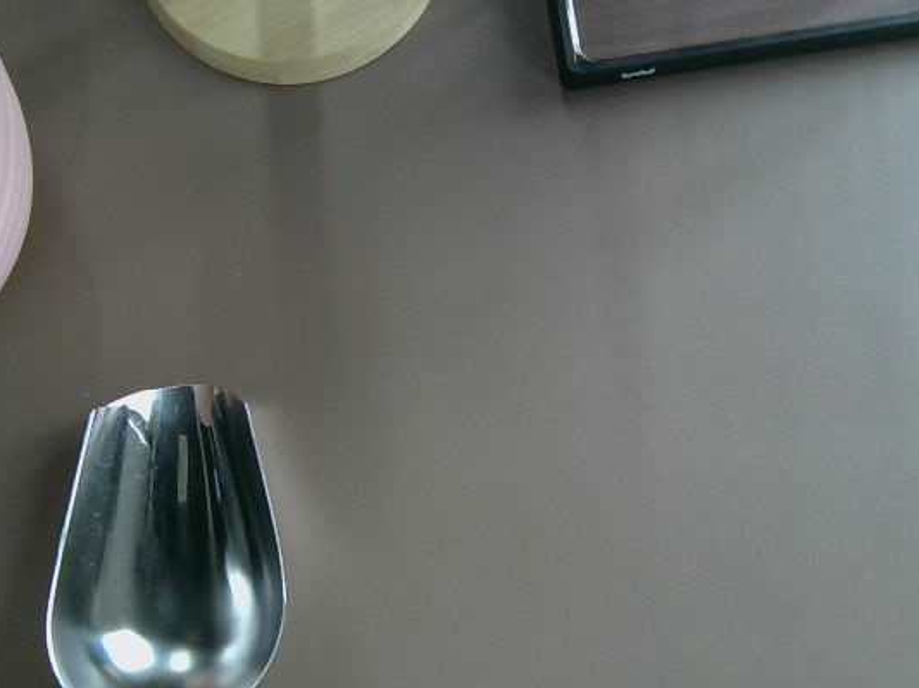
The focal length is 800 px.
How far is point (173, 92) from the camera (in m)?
0.377
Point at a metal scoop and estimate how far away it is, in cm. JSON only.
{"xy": [168, 585], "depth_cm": 33.6}
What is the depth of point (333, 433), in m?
0.365
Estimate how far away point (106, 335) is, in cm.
36.9
